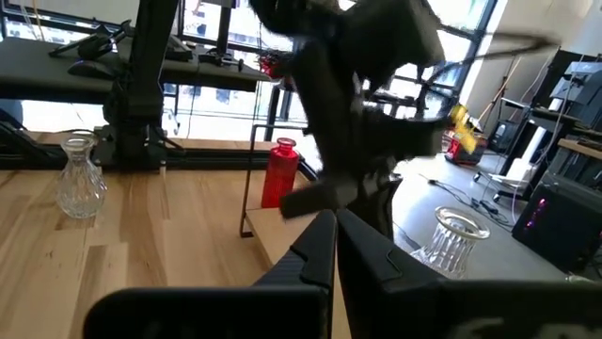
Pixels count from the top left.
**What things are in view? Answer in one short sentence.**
A red vase, two clear glass vases, a blurry black robot arm, wooden surfaces, cables and large windows are in view.

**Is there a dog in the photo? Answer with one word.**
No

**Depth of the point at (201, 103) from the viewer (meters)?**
3.37

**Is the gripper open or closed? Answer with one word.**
Closed

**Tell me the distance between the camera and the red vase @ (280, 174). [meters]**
0.54

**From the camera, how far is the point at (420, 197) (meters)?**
2.94

